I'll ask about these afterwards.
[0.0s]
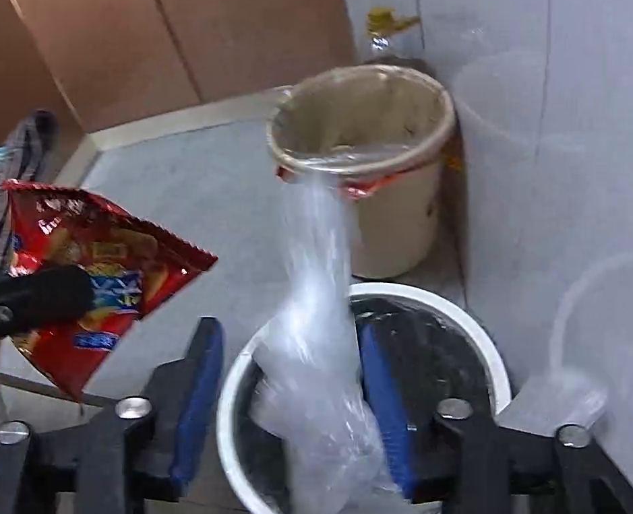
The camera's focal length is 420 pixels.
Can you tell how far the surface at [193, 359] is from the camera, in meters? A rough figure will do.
0.09 m

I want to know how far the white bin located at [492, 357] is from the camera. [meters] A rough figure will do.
0.31 m

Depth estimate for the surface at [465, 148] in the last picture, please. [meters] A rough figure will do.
0.51 m

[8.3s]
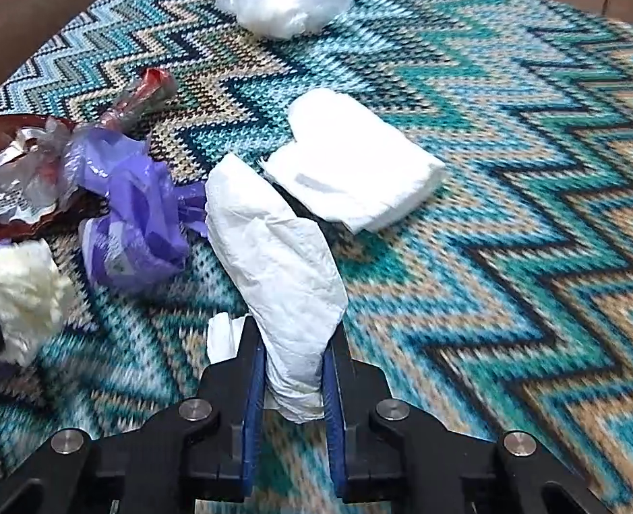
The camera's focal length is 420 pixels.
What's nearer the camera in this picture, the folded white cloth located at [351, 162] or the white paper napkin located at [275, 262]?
the white paper napkin

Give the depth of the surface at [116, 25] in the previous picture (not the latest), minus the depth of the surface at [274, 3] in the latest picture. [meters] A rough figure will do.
0.66 m

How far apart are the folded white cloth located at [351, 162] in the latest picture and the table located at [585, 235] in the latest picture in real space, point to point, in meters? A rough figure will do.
0.10 m

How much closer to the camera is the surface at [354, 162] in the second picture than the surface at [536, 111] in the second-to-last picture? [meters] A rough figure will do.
0.07 m

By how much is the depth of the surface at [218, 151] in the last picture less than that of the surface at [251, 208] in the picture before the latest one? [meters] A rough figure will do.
0.70 m

